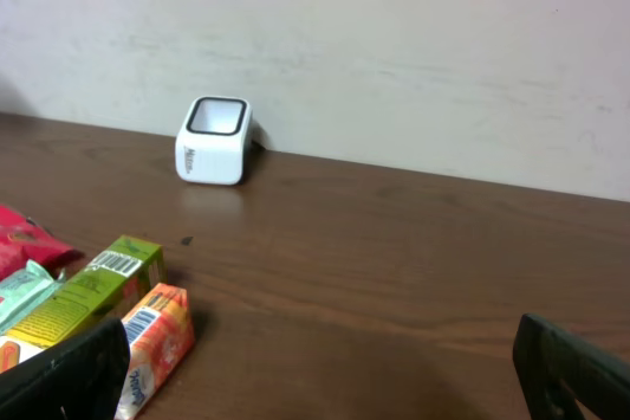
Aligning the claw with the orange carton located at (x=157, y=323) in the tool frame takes 10.0 cm to the left and 9.2 cm down.
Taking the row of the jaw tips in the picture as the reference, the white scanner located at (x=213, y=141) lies above it.
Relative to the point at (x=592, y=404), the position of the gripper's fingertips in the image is higher.
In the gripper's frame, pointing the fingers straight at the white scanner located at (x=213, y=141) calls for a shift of 13.2 cm to the left and 5.0 cm down.
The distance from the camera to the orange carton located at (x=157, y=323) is 23.9 cm.
